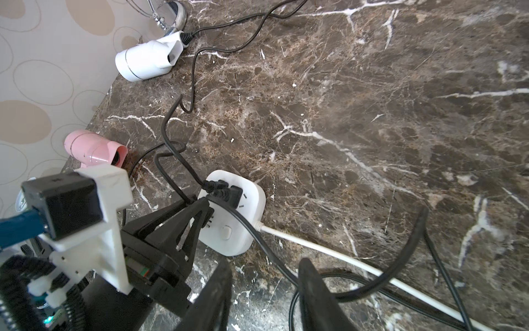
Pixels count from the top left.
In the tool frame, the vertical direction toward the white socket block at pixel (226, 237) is down.
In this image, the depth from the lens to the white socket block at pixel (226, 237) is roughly 249 mm.
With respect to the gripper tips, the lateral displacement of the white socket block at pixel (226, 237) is 51 mm to the left.
